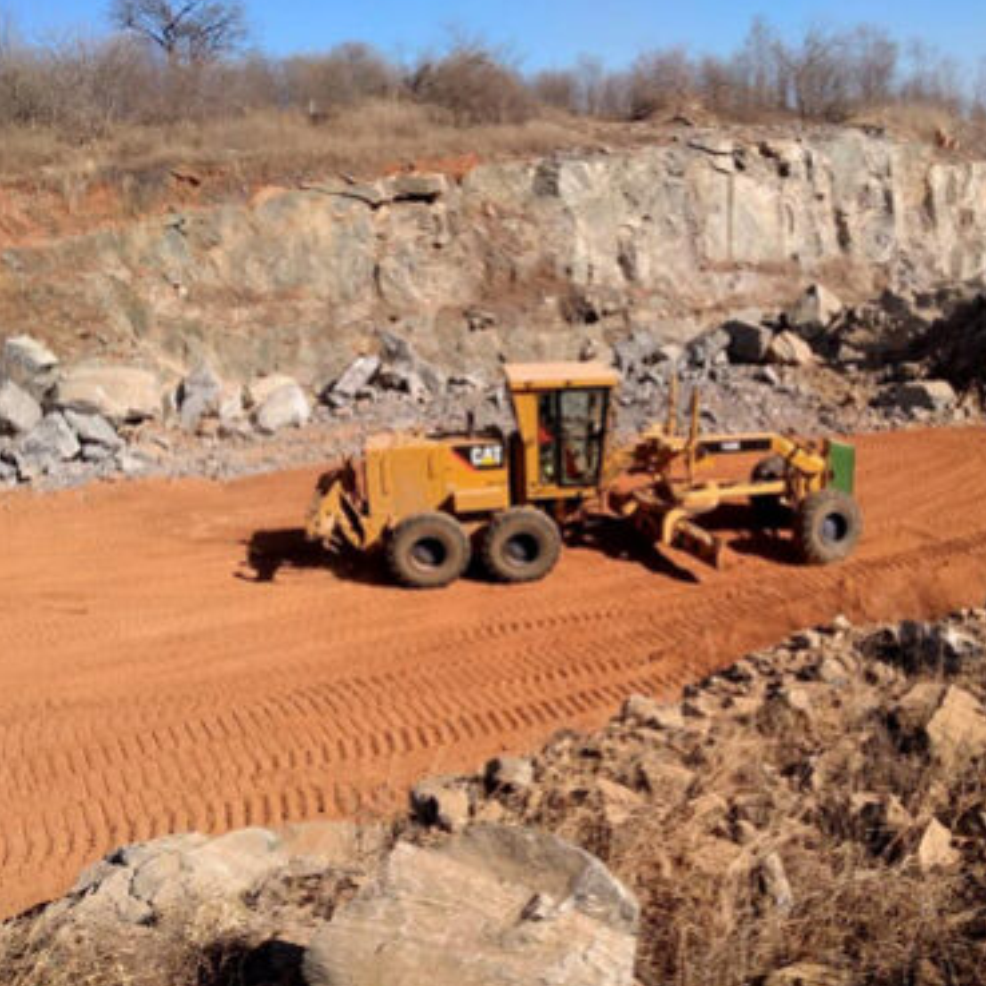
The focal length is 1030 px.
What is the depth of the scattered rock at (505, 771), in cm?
552.3
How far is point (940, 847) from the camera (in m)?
4.16
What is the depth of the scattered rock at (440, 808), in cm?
529.3
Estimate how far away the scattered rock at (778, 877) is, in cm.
381.3
